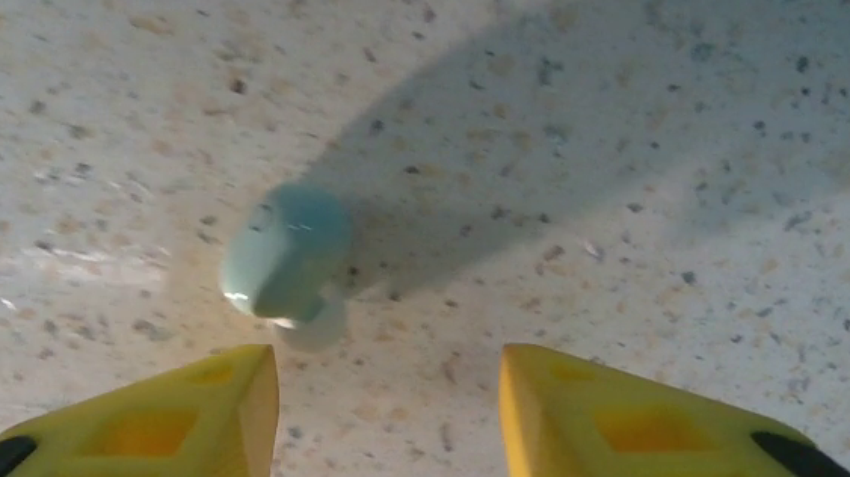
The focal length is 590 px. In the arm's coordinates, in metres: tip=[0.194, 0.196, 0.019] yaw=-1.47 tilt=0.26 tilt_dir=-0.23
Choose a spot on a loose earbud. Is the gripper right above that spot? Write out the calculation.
Loose earbud: at (286, 249)
Going straight down, the gripper lands at: (383, 346)
Gap right in the image ≈ -0.015 m
Gap up in the image ≈ 0.024 m
Image right, in the arm's axes = (cos(yaw), sin(yaw)) = (cos(-1.47), sin(-1.47)) = (0.101, -0.995)
Image up, in the arm's axes = (-sin(yaw), cos(yaw)) = (0.995, 0.101)
Move = gap right × image right + gap up × image up = -0.015 × (0.101, -0.995) + 0.024 × (0.995, 0.101) = (0.022, 0.017) m
Goal = tip + move = (0.194, 0.196) + (0.022, 0.017) = (0.216, 0.213) m
Distance to move = √(0.022² + 0.017²) = 0.028 m
Lined up (within 0.02 m)? 0.028 ≥ 0.02, so no
